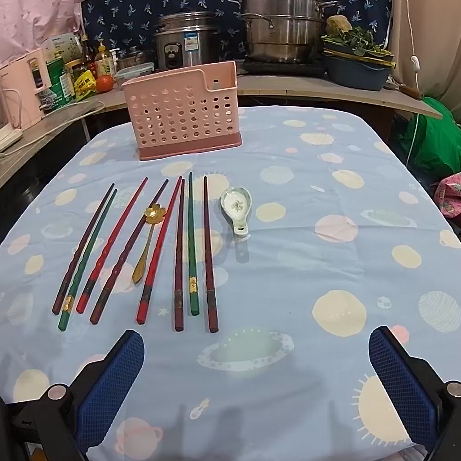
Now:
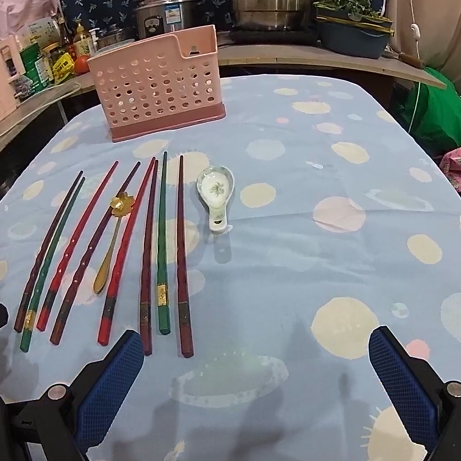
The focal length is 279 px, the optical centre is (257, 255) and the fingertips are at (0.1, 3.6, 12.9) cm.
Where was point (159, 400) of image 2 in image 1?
[190, 365]
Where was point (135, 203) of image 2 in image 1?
[166, 213]
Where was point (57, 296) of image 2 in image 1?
[96, 285]
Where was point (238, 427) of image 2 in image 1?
[253, 387]
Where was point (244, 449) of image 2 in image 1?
[258, 405]
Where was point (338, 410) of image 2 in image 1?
[334, 375]
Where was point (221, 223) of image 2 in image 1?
[244, 230]
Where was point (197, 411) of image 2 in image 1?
[221, 374]
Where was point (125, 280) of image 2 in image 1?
[160, 274]
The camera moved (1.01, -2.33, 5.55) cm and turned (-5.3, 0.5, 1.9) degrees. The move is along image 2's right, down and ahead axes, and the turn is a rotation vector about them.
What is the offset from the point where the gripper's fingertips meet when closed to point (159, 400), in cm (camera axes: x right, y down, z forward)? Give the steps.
Same point in image 1: (190, 365)
Lens distortion: too large to triangulate
Depth by eye ≈ 15.4 cm
Right of the camera ≈ -6.3 cm
Down from the camera ≈ 9.3 cm
From the fingertips = (right, down, depth) − fingertips = (-6.3, 9.3, 15.4) − (0.1, 3.6, 12.9) = (-6.4, 5.7, 2.5) cm
Between the fingers? no
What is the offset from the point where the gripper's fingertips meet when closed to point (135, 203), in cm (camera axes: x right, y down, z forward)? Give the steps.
Same point in image 1: (166, 213)
Lens distortion: too large to triangulate
Depth by eye ≈ 26.6 cm
Right of the camera ≈ -12.8 cm
Down from the camera ≈ -5.4 cm
From the fingertips = (right, down, depth) − fingertips = (-12.8, -5.4, 26.6) − (0.1, 3.6, 12.9) = (-12.9, -9.0, 13.7) cm
Between the fingers? no
